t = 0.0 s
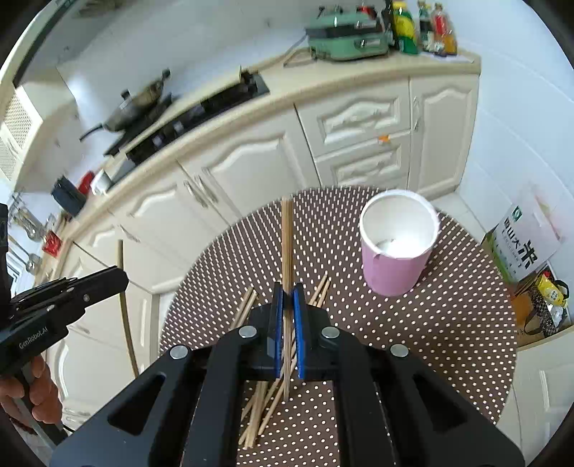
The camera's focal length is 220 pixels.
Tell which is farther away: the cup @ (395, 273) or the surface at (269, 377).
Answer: the cup @ (395, 273)
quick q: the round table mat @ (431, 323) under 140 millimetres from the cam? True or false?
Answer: false
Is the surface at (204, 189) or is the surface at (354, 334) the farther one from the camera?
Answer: the surface at (204, 189)
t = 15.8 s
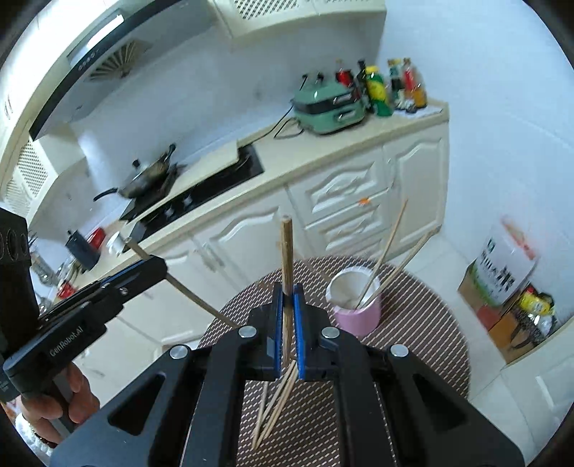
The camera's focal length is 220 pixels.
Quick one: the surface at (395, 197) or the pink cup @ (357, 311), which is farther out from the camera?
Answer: the surface at (395, 197)
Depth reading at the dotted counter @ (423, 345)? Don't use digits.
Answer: two hundred eighty-nine millimetres
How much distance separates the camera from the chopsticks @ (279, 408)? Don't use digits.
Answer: two hundred ninety-eight millimetres
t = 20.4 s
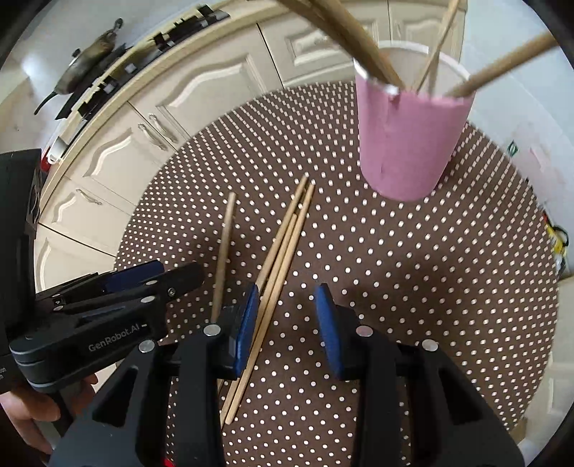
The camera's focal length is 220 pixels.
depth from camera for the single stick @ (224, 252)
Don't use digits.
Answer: two hundred one millimetres
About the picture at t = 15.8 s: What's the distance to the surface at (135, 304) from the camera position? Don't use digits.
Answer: nine hundred forty-four millimetres
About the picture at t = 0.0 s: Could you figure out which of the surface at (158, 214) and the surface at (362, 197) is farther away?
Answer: the surface at (158, 214)
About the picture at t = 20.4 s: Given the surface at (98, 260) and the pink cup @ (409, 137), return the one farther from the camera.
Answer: the surface at (98, 260)
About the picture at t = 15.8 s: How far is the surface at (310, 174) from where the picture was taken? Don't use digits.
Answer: seven hundred forty-nine millimetres
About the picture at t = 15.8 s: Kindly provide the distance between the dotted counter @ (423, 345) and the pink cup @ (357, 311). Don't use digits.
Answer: one hundred fifty-seven millimetres
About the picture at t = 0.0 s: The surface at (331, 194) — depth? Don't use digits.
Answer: three hundred seventy-nine millimetres
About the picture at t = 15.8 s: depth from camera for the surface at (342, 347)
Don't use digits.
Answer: sixty-nine millimetres
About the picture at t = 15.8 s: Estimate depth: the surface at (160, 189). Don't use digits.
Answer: seven hundred ninety-seven millimetres
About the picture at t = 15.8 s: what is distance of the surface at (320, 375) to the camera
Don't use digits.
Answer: sixty-five millimetres
